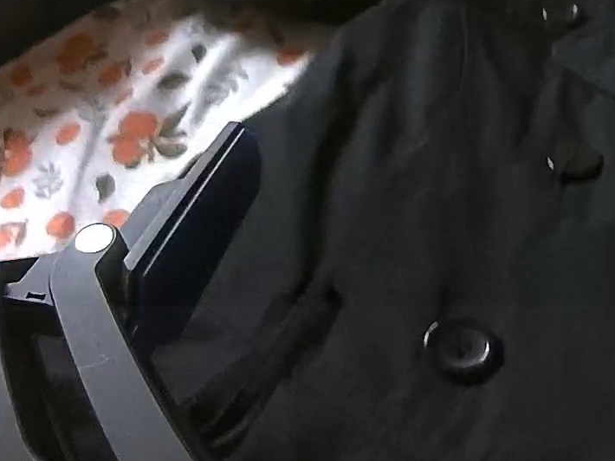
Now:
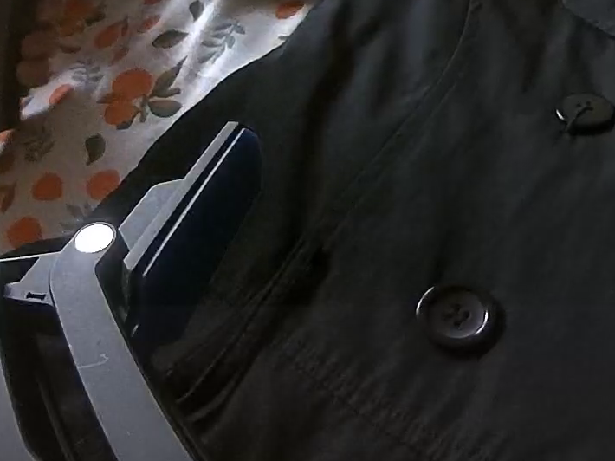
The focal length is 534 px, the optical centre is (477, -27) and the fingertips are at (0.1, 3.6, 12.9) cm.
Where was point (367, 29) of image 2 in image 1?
[369, 81]
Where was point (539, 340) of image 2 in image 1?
[536, 368]
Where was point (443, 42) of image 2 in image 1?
[440, 94]
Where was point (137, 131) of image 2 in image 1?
[146, 171]
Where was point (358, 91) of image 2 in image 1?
[362, 141]
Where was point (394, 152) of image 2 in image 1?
[398, 198]
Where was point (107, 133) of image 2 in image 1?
[116, 172]
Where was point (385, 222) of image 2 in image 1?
[391, 262]
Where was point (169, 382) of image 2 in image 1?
[193, 409]
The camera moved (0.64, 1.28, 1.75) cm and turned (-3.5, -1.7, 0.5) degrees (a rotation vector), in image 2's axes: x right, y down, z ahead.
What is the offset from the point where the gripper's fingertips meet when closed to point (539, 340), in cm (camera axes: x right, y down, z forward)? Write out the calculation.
Match in image 1: (536, 368)
Lens distortion: too large to triangulate
Depth by eye: about 13.5 cm
Right of the camera: about 1.9 cm
Down from the camera: about 11.3 cm
From the fingertips = (right, down, depth) - fingertips = (1.9, 11.3, 13.5) - (0.1, 3.6, 12.9) = (1.8, 7.7, 0.6) cm
If I closed now, would that point be between the fingertips? no
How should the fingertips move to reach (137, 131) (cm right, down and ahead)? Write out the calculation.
Match in image 1: (146, 171)
Lens distortion: too large to triangulate
Depth by eye: about 24.4 cm
Right of the camera: about -19.0 cm
Down from the camera: about 8.8 cm
From the fingertips = (right, down, depth) - fingertips = (-19.0, 8.8, 24.4) - (0.1, 3.6, 12.9) = (-19.1, 5.2, 11.5) cm
If I closed now, would that point be between the fingertips? no
